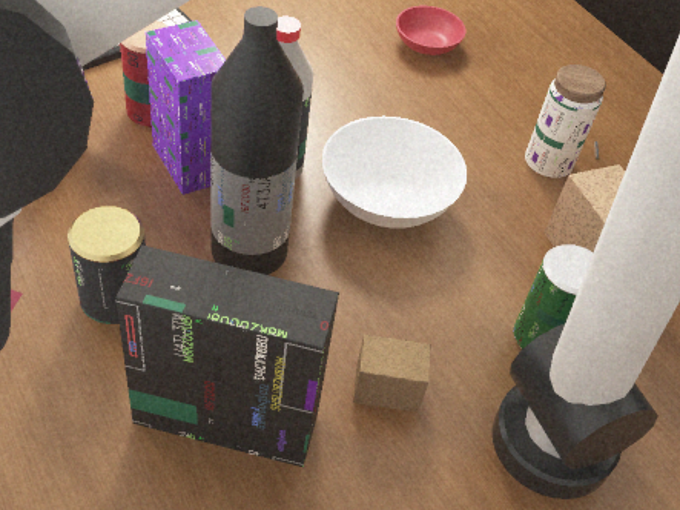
### How far does the camera sit from the box at pixel 224,354?
Approx. 28.6 in

### Depth-wise, which is further back, the spot at pixel 340,197 or the bottle at pixel 254,148?
The spot at pixel 340,197

### Pick the nearer of the bowl at pixel 393,171 and the spot at pixel 577,37.
The bowl at pixel 393,171

### From where this photo was taken, how far away is the spot at pixel 455,33?
Approx. 51.7 in

### Find the distance between the spot at pixel 670,354 and the camera.
Approx. 38.7 in

### Which object, the spot at pixel 252,62 or the spot at pixel 152,240, has more distance to the camera?
The spot at pixel 152,240

